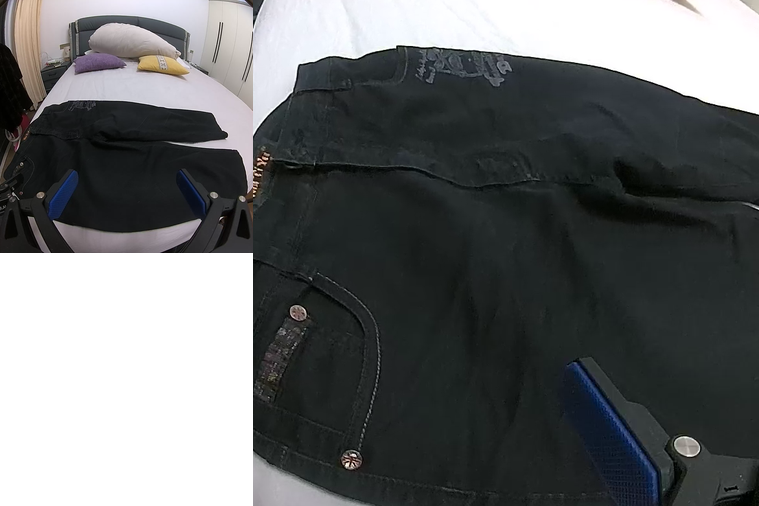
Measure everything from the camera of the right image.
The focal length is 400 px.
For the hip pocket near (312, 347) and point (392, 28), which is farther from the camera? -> point (392, 28)
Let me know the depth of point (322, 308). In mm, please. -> 207 mm
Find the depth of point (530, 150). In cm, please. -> 31.4 cm
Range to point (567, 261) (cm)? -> 26.4 cm
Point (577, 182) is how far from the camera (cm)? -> 30.2 cm
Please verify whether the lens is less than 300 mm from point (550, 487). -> yes
